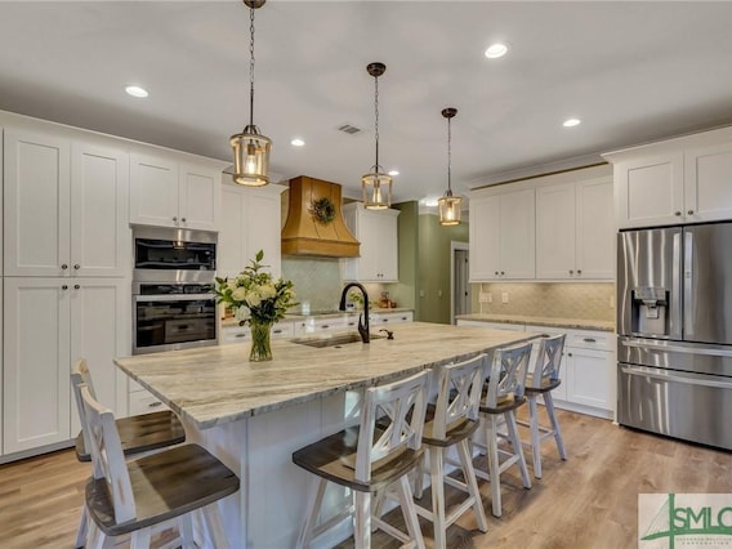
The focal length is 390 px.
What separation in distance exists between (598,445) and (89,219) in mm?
4479

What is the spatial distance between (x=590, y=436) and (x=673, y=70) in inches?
112

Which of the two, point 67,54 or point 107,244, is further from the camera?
point 107,244

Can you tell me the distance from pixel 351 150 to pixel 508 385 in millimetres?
2776

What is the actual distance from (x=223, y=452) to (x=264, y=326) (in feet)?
1.97

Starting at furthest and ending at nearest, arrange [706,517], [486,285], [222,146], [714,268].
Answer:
1. [486,285]
2. [222,146]
3. [714,268]
4. [706,517]

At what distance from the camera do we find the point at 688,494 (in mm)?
2459

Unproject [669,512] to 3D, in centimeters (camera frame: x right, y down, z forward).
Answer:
(175, 138, 229)

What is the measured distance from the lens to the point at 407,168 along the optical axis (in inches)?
182

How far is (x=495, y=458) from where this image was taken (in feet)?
7.42

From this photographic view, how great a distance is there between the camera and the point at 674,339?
10.9ft

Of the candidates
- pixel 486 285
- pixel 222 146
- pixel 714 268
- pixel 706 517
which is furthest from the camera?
pixel 486 285

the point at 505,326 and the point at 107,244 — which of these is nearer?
the point at 107,244

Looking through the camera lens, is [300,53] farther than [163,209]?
No

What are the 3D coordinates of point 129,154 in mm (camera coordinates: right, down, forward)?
(-1992, -1014, 3234)

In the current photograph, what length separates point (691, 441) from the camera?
324 centimetres

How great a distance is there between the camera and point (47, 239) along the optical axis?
285 cm

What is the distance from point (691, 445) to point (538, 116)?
297 cm

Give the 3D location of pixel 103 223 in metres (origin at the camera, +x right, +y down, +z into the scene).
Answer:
(-2.12, -0.41, 3.10)

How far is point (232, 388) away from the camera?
4.75ft

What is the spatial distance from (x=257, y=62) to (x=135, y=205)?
171 cm

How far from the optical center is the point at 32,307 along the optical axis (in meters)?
2.79

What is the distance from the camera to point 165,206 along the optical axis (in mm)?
3440
